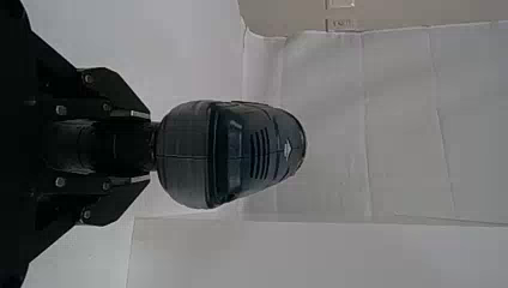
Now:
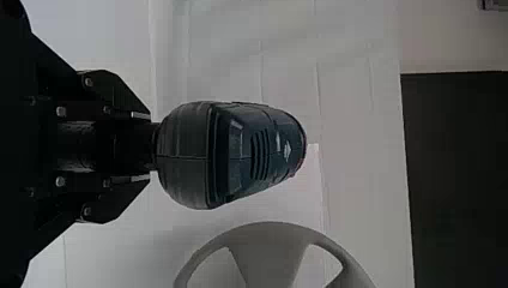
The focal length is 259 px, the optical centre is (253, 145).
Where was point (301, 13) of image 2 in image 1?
[413, 52]
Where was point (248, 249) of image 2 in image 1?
out of view
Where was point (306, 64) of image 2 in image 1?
[423, 109]
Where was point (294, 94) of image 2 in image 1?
[409, 146]
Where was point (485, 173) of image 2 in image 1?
out of view
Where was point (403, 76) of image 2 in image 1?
out of view
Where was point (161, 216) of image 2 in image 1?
out of view
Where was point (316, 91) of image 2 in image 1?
[441, 143]
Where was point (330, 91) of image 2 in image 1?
[461, 143]
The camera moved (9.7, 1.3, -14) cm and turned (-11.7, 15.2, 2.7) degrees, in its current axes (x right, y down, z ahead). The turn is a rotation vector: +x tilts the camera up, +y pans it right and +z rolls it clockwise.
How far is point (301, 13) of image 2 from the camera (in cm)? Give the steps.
Match in image 1: (413, 52)
Lens distortion: small
Without the rotation = (413, 52) rotated by (11.7, -15.2, -2.7) degrees = (335, -4)
Disparity in x = 335 − 301 = 34 px
Pixels from centre = 335 − 253 = 82 px
Depth = (focal length × move right − pixels from centre × move ahead) ÷ disparity = (259 × 9.7 − 82 × (-14)) ÷ 34 = (2512.3 − (-1148)) ÷ 34 = 3660.3 ÷ 34 = 107.7 cm
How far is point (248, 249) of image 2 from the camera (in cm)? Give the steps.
Match in image 1: out of view, so can't triangulate
Depth by eye ≈ 31.7 cm
